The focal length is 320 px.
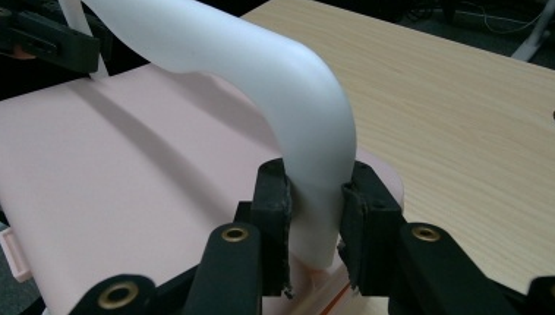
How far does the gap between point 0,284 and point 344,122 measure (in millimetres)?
1279

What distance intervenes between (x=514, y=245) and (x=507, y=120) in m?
0.164

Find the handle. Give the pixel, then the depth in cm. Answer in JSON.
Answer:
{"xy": [268, 69], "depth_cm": 8.2}

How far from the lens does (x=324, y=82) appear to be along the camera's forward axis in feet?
0.264

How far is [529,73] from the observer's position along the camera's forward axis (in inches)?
16.33

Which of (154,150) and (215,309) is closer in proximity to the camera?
(215,309)

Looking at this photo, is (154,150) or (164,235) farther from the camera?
(154,150)

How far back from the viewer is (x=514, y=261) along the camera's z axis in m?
0.265

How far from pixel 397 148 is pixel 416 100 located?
0.090m

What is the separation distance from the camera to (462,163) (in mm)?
337

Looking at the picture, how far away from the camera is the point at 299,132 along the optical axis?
8.3cm

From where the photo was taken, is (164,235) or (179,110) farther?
(179,110)

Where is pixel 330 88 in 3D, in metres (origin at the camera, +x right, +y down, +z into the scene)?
(0.013, -0.017, 0.081)

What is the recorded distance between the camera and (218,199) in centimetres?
14.2

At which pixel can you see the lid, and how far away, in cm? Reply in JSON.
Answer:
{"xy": [123, 164], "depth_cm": 16.7}

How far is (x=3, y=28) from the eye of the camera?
0.182 meters

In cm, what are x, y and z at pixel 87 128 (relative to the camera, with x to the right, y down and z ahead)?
(-11.1, -1.7, 18.7)

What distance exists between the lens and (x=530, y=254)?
267mm

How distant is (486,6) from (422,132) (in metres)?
1.809
